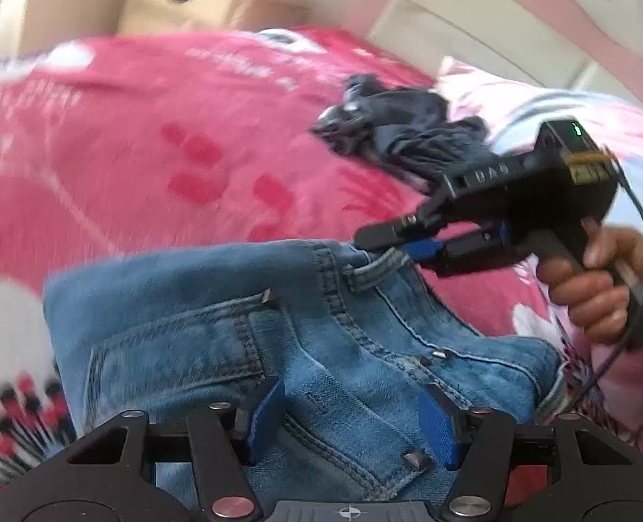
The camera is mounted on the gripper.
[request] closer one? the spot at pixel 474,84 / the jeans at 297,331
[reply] the jeans at 297,331
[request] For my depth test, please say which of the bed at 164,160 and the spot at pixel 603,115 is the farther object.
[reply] The spot at pixel 603,115 is more distant.
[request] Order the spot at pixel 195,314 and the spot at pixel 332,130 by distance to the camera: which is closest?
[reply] That would be the spot at pixel 195,314.
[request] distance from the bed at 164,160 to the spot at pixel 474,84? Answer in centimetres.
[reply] Straight line: 71 cm.
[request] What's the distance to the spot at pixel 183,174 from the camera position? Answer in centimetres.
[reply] That's 33 cm.
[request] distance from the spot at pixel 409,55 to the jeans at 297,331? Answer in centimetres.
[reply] Looks like 120 cm.
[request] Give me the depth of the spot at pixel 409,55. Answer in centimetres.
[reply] Close to 113 cm.
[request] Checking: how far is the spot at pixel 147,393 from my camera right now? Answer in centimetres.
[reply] Its depth is about 15 cm.
